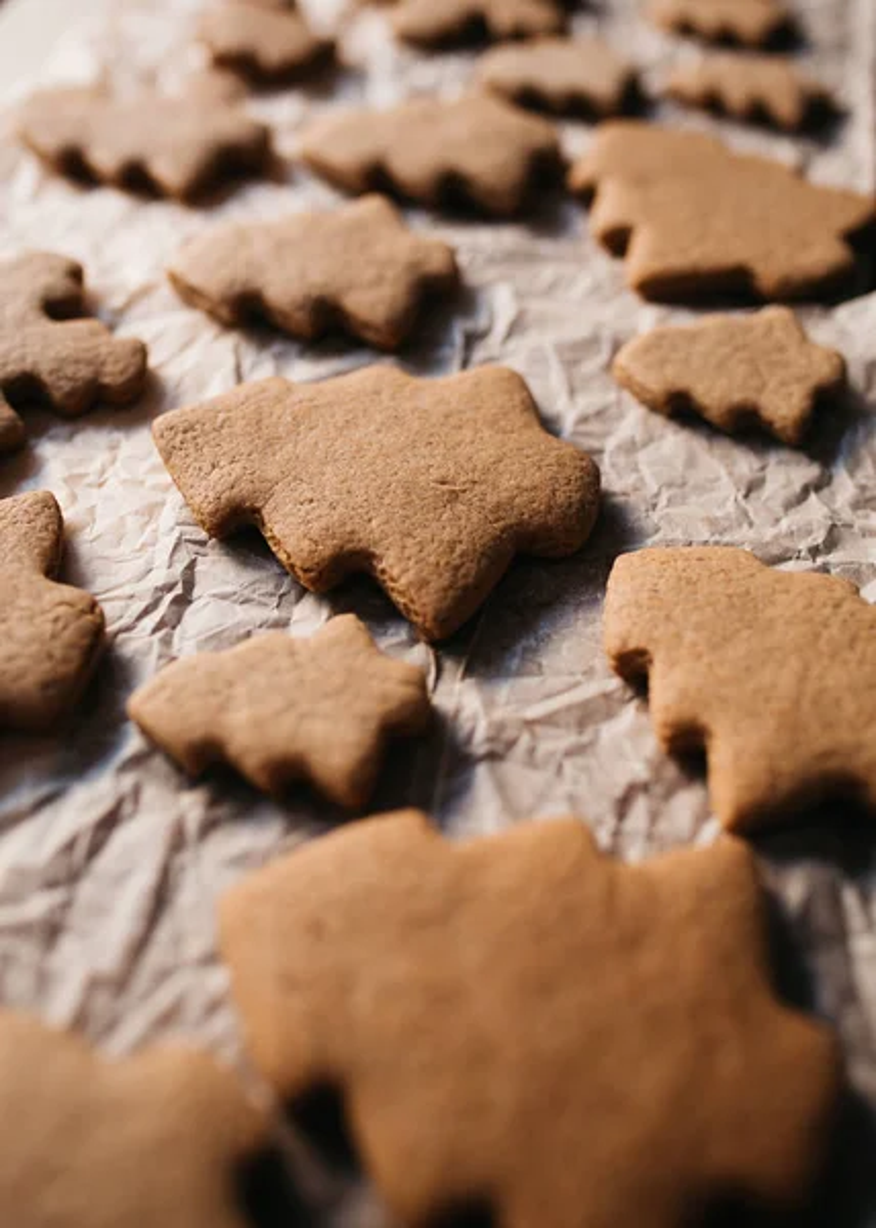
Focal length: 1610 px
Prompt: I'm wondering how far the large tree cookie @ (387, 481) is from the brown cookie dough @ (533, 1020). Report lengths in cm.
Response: 11 centimetres.

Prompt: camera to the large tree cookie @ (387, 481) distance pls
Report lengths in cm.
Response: 31 centimetres.

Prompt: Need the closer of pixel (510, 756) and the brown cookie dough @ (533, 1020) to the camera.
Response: The brown cookie dough @ (533, 1020).

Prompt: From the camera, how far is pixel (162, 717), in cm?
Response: 28 centimetres.

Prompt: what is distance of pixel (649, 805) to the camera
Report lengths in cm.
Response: 28 centimetres.

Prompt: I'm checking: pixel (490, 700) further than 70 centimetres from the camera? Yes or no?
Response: No.

